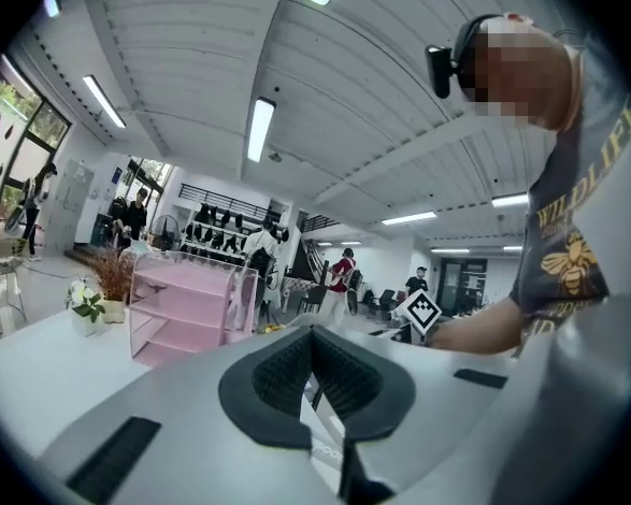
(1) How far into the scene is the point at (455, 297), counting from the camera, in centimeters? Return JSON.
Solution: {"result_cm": 467.9}
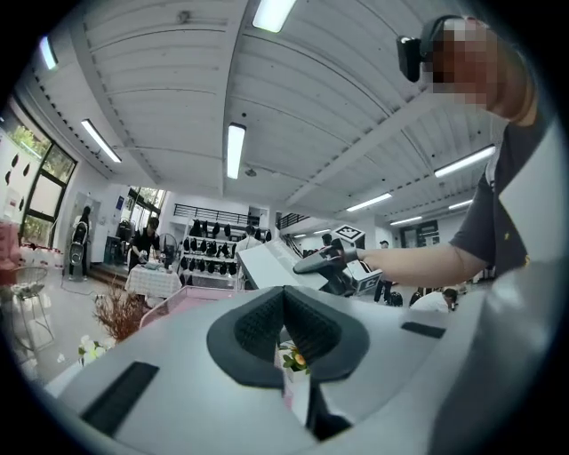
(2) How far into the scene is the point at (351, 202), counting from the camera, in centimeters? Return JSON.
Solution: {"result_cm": 382.8}
